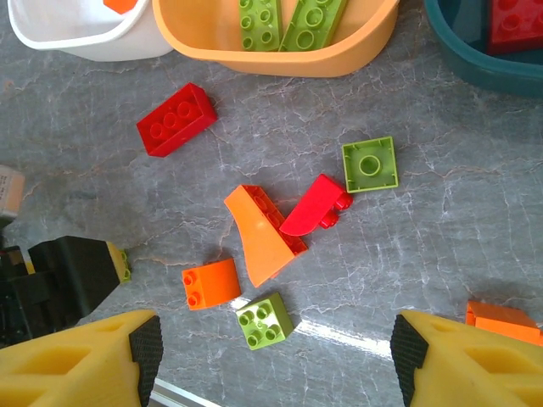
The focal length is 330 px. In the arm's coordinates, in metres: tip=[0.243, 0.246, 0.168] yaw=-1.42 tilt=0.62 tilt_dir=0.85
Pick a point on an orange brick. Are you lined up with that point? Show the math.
Orange brick: at (501, 318)
Spot straight below the gripper: (366, 252)
Gap right in the image ≈ 0.077 m
Gap up in the image ≈ -0.028 m
Image right, in the arm's axes = (cos(yaw), sin(yaw)) = (cos(-1.42), sin(-1.42)) = (0.150, -0.989)
Image up, in the arm's axes = (-sin(yaw), cos(yaw)) = (0.989, 0.150)
Move = gap right × image right + gap up × image up = 0.077 × (0.150, -0.989) + (-0.028) × (0.989, 0.150) = (-0.016, -0.080) m
Target = tip + move = (0.243, 0.246) + (-0.016, -0.080) = (0.227, 0.166) m
Distance to move = √((-0.016)² + (-0.080)²) = 0.082 m
Lined up (within 0.02 m)? 0.082 ≥ 0.02, so no
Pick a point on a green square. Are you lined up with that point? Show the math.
Green square: at (370, 164)
Spot straight below the gripper: (366, 252)
Gap right in the image ≈ 0.006 m
Gap up in the image ≈ 0.060 m
Image right, in the arm's axes = (cos(yaw), sin(yaw)) = (cos(-1.42), sin(-1.42)) = (0.150, -0.989)
Image up, in the arm's axes = (-sin(yaw), cos(yaw)) = (0.989, 0.150)
Move = gap right × image right + gap up × image up = 0.006 × (0.150, -0.989) + 0.060 × (0.989, 0.150) = (0.060, 0.003) m
Target = tip + move = (0.243, 0.246) + (0.060, 0.003) = (0.303, 0.249) m
Distance to move = √(0.060² + 0.003²) = 0.060 m
Lined up (within 0.02 m)? 0.060 ≥ 0.02, so no
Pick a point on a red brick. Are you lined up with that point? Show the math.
Red brick: at (176, 119)
Spot straight below the gripper: (366, 252)
Gap right in the image ≈ -0.145 m
Gap up in the image ≈ 0.103 m
Image right, in the arm's axes = (cos(yaw), sin(yaw)) = (cos(-1.42), sin(-1.42)) = (0.150, -0.989)
Image up, in the arm's axes = (-sin(yaw), cos(yaw)) = (0.989, 0.150)
Move = gap right × image right + gap up × image up = -0.145 × (0.150, -0.989) + 0.103 × (0.989, 0.150) = (0.080, 0.159) m
Target = tip + move = (0.243, 0.246) + (0.080, 0.159) = (0.323, 0.405) m
Distance to move = √(0.080² + 0.159²) = 0.178 m
Lined up (within 0.02 m)? 0.178 ≥ 0.02, so no
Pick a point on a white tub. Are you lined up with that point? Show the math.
White tub: at (85, 42)
Spot straight below the gripper: (366, 252)
Gap right in the image ≈ -0.193 m
Gap up in the image ≈ 0.155 m
Image right, in the arm's axes = (cos(yaw), sin(yaw)) = (cos(-1.42), sin(-1.42)) = (0.150, -0.989)
Image up, in the arm's axes = (-sin(yaw), cos(yaw)) = (0.989, 0.150)
Move = gap right × image right + gap up × image up = -0.193 × (0.150, -0.989) + 0.155 × (0.989, 0.150) = (0.124, 0.214) m
Target = tip + move = (0.243, 0.246) + (0.124, 0.214) = (0.367, 0.460) m
Distance to move = √(0.124² + 0.214²) = 0.247 m
Lined up (within 0.02 m)? 0.247 ≥ 0.02, so no
